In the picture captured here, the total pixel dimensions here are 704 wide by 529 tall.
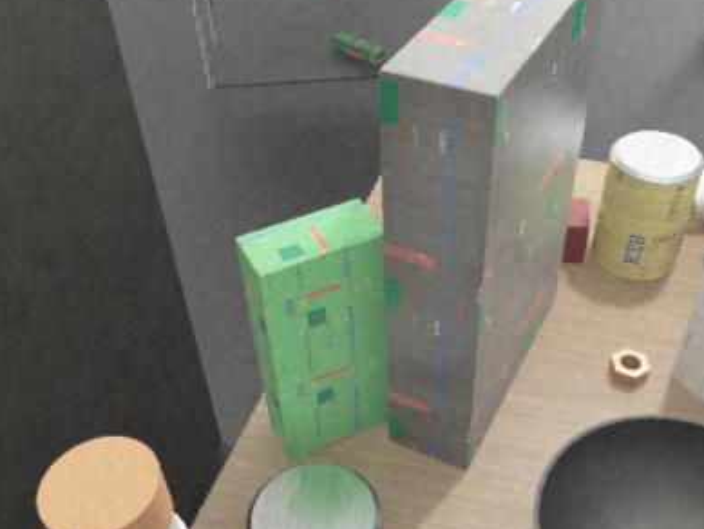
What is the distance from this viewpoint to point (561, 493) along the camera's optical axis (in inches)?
19.71

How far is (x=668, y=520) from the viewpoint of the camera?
50.9 centimetres

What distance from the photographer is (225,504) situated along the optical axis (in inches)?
21.33

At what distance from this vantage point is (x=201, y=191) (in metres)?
2.046

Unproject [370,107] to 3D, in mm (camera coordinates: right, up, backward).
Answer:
(55, 450, -2323)

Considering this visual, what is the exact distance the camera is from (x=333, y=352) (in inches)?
20.23

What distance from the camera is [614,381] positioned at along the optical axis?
603mm

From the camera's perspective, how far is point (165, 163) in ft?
7.047

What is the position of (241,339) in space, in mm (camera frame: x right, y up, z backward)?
(-224, -154, -1642)

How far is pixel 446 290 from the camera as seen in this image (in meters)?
0.452

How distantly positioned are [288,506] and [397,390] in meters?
0.103

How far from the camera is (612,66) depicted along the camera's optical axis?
2.450 m

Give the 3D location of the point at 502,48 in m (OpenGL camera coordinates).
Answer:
(0.074, 0.107, -0.396)
